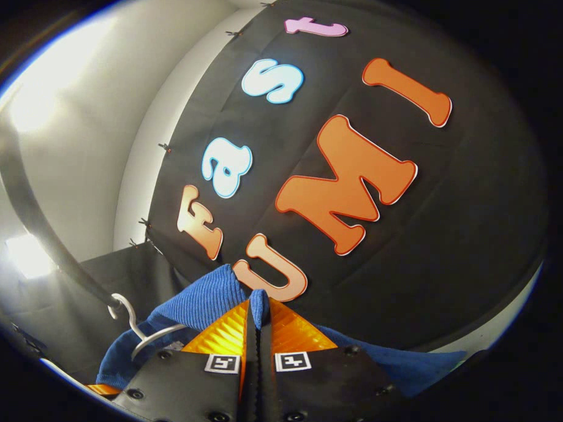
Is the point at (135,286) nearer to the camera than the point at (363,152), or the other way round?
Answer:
The point at (363,152)
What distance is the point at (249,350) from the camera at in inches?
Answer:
About 2.8 inches
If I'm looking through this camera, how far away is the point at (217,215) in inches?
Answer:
About 29.9 inches
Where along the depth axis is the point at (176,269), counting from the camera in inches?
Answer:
About 37.7 inches
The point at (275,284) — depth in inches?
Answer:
About 27.5 inches
